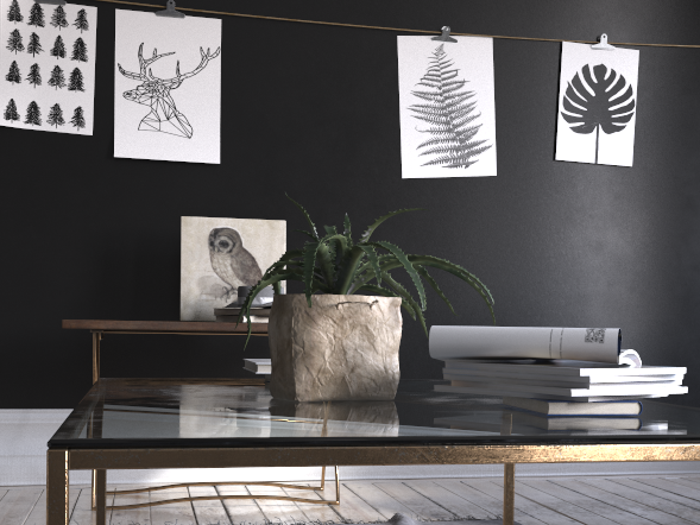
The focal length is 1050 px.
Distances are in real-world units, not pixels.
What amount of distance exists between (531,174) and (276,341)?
133 inches

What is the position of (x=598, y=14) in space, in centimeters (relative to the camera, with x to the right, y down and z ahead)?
(121, -120, 520)

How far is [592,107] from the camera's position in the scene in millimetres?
5151

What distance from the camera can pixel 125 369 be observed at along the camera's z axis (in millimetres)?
4670

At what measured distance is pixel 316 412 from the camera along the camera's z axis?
5.39 ft

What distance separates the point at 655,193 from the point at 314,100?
1.75m

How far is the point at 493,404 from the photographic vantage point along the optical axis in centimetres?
188

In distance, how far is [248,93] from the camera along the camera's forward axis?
4.85 metres

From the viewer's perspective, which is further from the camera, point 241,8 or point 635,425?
point 241,8

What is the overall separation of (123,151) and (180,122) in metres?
0.28

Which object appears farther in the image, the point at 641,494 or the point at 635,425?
the point at 641,494

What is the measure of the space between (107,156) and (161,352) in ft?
2.90

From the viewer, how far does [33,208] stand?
15.2 ft

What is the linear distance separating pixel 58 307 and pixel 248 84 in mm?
1297

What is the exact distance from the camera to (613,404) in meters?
1.65

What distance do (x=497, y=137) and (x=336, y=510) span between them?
2032 millimetres

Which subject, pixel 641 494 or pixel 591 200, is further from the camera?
pixel 591 200

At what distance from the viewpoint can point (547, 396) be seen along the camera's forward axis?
1.67 metres

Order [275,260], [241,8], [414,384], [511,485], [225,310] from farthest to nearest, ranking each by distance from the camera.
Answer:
[241,8] > [275,260] > [225,310] > [511,485] > [414,384]

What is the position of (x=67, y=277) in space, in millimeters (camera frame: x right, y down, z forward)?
(-1226, 69, 4650)

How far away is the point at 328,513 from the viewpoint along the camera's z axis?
12.8ft

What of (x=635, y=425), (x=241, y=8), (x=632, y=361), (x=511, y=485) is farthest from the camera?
(x=241, y=8)

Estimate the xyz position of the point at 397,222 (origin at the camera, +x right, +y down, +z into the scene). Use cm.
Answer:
(22, -18, 495)
